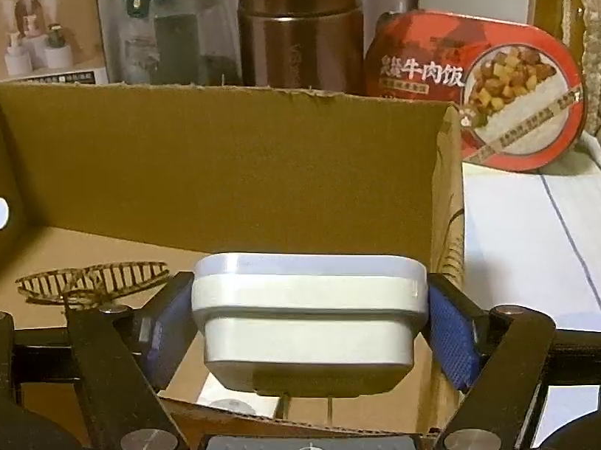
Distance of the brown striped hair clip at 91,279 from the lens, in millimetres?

358 millimetres

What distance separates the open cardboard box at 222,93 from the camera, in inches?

12.7 inches

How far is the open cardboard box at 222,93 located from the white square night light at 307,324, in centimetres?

22.7 centimetres

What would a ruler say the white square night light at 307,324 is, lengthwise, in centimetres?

5.0 centimetres

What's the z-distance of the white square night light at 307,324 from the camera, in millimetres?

114 millimetres

